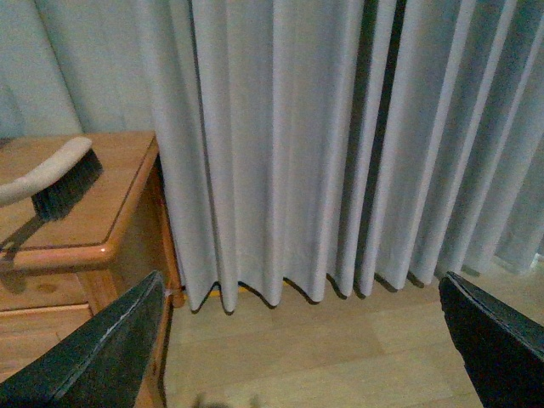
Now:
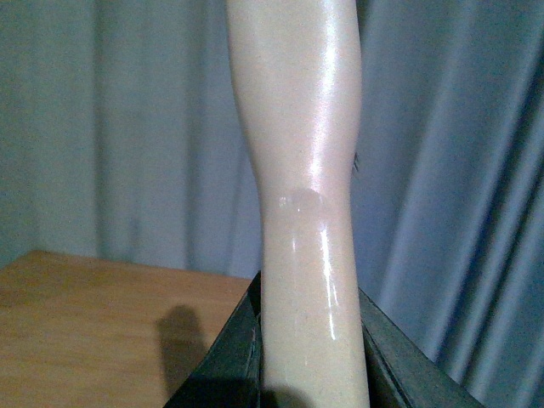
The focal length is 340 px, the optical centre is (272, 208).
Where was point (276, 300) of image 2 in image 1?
moved
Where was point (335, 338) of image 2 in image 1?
moved
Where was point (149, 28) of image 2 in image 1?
out of view
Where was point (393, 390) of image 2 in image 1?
on the gripper
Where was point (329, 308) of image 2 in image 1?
moved
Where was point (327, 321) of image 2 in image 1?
moved
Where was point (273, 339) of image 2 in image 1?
moved
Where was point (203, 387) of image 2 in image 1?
on the gripper
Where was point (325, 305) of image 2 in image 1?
moved
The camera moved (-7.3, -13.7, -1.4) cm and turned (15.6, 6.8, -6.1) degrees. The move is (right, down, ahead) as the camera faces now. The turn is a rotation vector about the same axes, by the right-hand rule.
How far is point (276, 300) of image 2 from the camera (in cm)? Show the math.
In image 1: it moved, so can't triangulate
Depth ≈ 7.4 cm
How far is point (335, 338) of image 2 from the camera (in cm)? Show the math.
In image 1: it moved, so can't triangulate
Depth ≈ 7.0 cm
